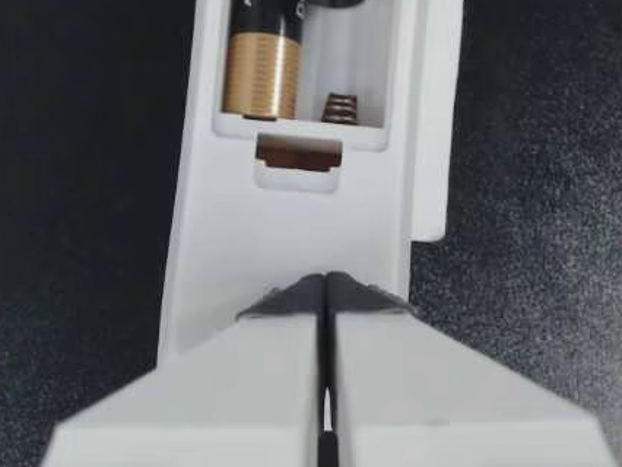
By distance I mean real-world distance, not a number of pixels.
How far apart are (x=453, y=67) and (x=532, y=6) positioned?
22 millimetres

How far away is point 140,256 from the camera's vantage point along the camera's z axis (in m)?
0.190

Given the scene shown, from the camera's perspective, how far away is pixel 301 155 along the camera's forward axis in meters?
0.166

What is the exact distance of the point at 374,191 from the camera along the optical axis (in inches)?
6.35

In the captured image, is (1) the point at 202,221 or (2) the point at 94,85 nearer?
(1) the point at 202,221

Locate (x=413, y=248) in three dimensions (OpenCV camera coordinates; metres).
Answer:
(0.021, 0.003, 0.190)

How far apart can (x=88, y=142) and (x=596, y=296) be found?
109 mm

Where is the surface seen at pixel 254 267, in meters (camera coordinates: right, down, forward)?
(-0.010, 0.006, 0.159)

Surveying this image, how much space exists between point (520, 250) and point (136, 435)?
0.137 m

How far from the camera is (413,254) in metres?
0.190

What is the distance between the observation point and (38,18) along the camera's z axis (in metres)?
0.194

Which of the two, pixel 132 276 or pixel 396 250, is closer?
pixel 396 250

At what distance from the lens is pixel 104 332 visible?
0.621ft

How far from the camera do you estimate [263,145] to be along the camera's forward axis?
0.166m

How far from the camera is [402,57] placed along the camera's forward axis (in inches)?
6.48

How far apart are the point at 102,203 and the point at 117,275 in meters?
0.015

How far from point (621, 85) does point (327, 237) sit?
7.6 centimetres

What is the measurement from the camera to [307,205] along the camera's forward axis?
0.528 ft

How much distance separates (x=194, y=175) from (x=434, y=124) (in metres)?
0.054

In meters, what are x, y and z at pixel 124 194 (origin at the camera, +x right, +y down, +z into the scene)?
(-0.038, -0.008, 0.191)
